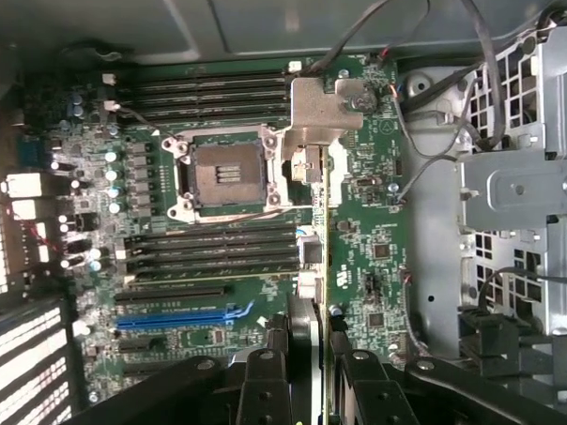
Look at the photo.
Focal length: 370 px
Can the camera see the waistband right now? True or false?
false

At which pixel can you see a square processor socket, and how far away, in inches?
(218, 171), 11.9 inches

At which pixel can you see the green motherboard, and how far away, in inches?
(364, 240), 12.1 inches

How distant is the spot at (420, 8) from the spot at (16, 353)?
about 13.7 inches

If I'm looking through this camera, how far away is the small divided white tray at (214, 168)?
can't see any small divided white tray

